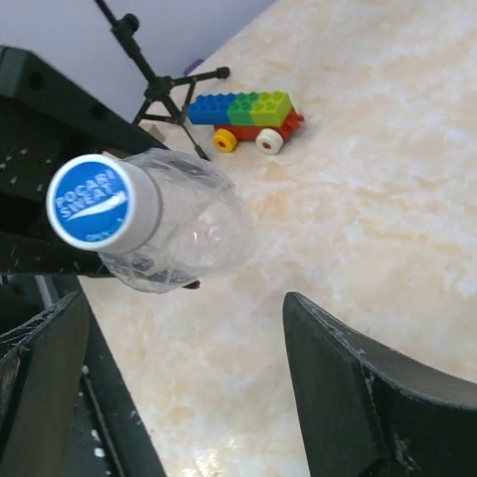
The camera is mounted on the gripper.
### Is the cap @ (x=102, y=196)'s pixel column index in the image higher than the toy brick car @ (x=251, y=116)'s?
no

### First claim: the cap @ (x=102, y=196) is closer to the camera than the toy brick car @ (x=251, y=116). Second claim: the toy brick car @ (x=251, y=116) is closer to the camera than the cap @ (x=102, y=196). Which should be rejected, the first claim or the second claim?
the second claim

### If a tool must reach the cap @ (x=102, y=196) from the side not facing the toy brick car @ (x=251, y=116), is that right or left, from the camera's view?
left

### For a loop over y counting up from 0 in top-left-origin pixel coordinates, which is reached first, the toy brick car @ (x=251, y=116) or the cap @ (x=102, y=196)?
the toy brick car

